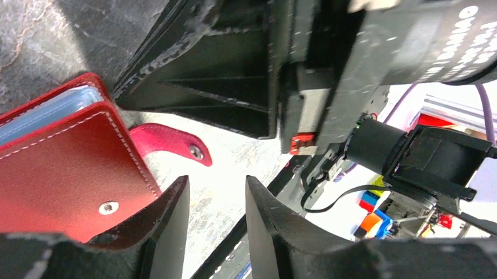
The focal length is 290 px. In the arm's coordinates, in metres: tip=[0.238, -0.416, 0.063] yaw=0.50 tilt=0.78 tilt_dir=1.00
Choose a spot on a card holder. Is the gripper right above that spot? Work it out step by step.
Card holder: pixel (48, 178)
Where the gripper would land: (206, 173)
Gap right in the image: about -0.069 m
Gap up in the image: about 0.023 m
Image right, in the arm's axes = (cos(yaw), sin(yaw)) = (cos(0.50), sin(0.50)) = (0.878, 0.479)
Image up, in the arm's axes = (-sin(yaw), cos(yaw)) = (-0.479, 0.878)
Move = gap right * image right + gap up * image up = -0.069 * (0.878, 0.479) + 0.023 * (-0.479, 0.878) = (-0.072, -0.013) m
Goal = tip + move = (0.238, -0.416) + (-0.072, -0.013) = (0.166, -0.429) m
Distance to move = sqrt((-0.072)^2 + (-0.013)^2) = 0.073 m
Lined up (within 0.02 m)? 0.073 >= 0.02, so no
